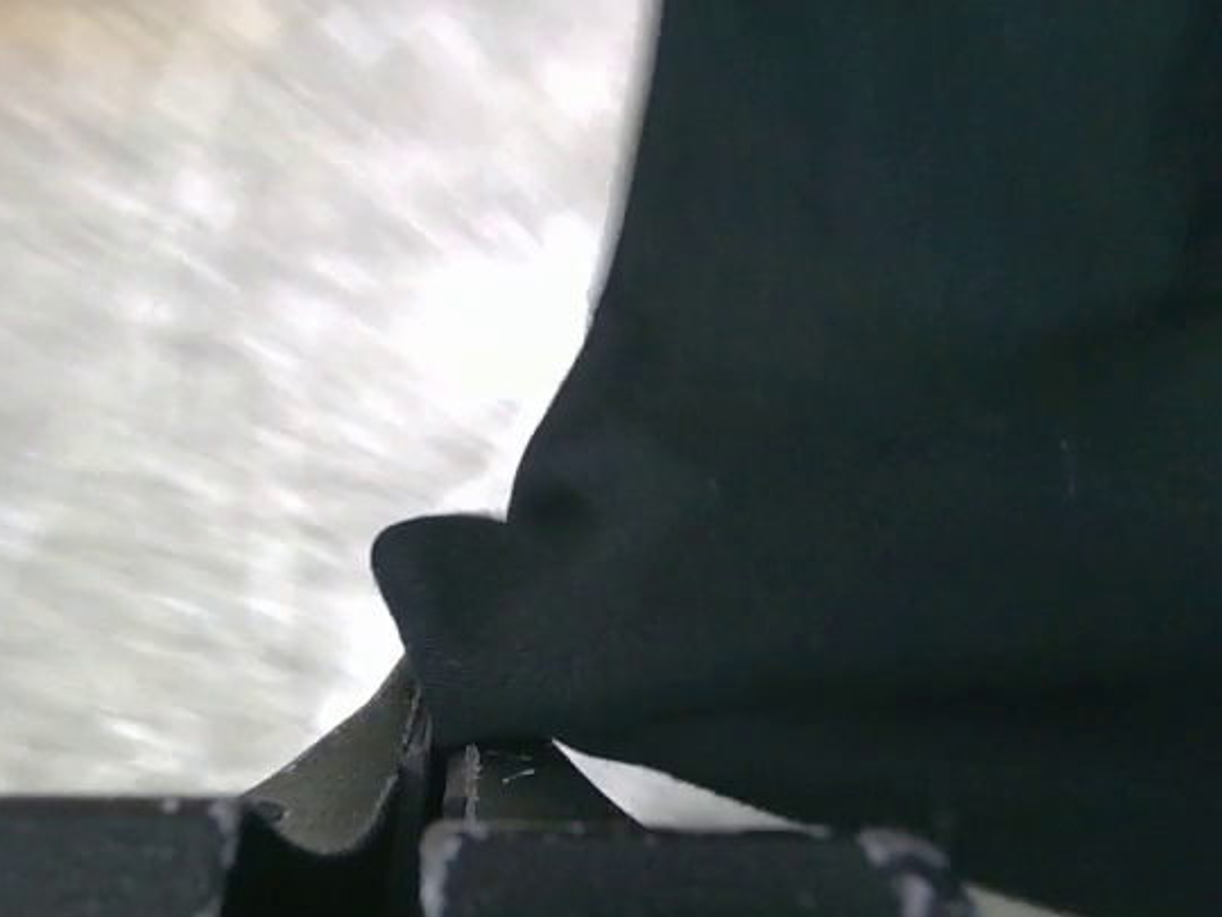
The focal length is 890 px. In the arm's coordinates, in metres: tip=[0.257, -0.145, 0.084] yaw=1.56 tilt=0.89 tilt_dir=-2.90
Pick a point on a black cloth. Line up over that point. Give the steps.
Black cloth: at (856, 544)
Where the gripper would land: (565, 610)
Gap right in the image ≈ 0.067 m
Gap up in the image ≈ 0.018 m
Image right, in the arm's axes = (cos(yaw), sin(yaw)) = (cos(1.56), sin(1.56)) = (0.011, 1.000)
Image up, in the arm's axes = (-sin(yaw), cos(yaw)) = (-1.000, 0.011)
Move = gap right × image right + gap up × image up = 0.067 × (0.011, 1.000) + 0.018 × (-1.000, 0.011) = (-0.017, 0.067) m
Target = tip + move = (0.257, -0.145) + (-0.017, 0.067) = (0.240, -0.078) m
Distance to move = √((-0.017)² + 0.067²) = 0.069 m
Lined up before moving (within 0.02 m)? 0.069 ≥ 0.02, so no
